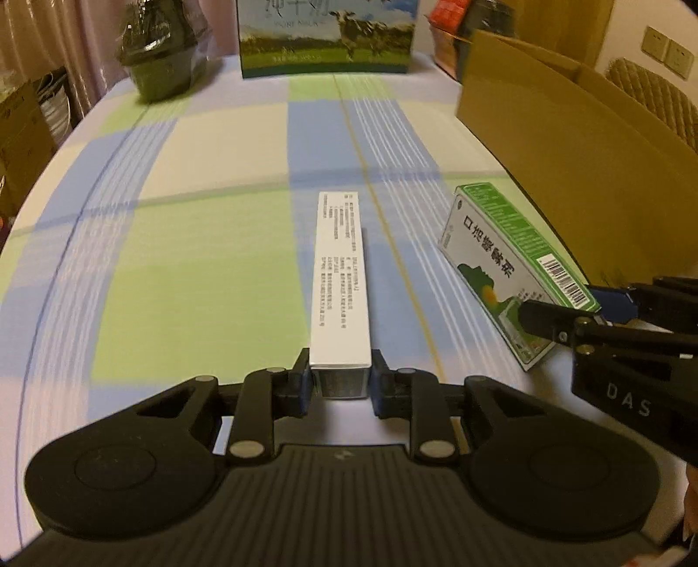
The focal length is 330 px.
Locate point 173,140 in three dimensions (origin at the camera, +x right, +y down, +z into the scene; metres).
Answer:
(-0.198, -0.162, 0.314)

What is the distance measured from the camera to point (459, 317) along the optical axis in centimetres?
20.8

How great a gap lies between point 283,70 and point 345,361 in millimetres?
465

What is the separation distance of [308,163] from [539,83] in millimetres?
234

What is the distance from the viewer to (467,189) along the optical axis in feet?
0.613

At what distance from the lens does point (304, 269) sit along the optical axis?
0.222 metres

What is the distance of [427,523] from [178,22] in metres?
0.516

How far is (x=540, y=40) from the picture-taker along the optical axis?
21.39 inches

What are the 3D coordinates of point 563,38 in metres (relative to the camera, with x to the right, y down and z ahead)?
(0.562, -0.635, 0.535)

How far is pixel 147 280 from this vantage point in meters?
0.207

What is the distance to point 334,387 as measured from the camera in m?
0.153

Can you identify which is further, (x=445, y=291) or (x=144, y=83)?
(x=144, y=83)

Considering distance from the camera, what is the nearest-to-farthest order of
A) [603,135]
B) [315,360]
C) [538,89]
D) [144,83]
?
[315,360] < [603,135] < [538,89] < [144,83]

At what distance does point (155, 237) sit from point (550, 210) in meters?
0.349

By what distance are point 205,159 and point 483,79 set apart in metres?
0.316

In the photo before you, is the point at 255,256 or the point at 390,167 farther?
the point at 390,167

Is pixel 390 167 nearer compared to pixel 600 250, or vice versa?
pixel 600 250

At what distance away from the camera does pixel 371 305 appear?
0.685 ft

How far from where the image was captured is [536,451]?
0.055 metres

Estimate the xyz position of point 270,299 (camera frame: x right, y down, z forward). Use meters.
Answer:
(-0.049, 0.011, 0.206)

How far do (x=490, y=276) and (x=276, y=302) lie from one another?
0.135 meters

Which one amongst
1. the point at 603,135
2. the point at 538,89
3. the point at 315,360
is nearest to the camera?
the point at 315,360

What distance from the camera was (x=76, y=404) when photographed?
5.79 inches
